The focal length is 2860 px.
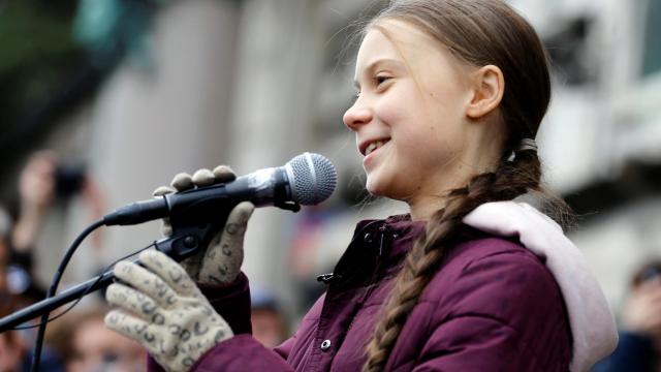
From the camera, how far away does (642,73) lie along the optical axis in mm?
18203

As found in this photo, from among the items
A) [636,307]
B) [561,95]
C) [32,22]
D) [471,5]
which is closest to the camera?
[471,5]

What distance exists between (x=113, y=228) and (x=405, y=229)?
22.9m

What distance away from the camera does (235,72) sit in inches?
1353

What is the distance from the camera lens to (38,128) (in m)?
48.6

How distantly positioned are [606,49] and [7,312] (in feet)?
31.2

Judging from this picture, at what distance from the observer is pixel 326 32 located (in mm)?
34969

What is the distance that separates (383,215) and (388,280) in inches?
152

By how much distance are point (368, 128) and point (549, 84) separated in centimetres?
45

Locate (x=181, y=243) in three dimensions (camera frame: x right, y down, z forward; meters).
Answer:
(-0.27, 0.10, 5.10)

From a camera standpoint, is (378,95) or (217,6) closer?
(378,95)

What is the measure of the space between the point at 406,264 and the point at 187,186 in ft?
1.38

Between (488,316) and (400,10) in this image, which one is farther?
(400,10)

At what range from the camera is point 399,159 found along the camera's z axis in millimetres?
5430

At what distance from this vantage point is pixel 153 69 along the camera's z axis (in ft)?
106

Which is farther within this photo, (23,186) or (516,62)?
(23,186)

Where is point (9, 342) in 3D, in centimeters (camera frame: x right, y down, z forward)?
(-107, 52, 955)

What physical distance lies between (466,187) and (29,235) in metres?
8.23

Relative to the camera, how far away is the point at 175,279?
4.93 m

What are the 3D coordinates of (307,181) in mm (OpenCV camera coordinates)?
(-43, -9, 5285)

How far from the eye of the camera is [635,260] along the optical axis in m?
18.2

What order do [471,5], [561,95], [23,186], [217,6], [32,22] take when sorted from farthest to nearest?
[32,22] > [217,6] > [561,95] > [23,186] > [471,5]

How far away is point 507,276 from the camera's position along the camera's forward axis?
16.0 ft
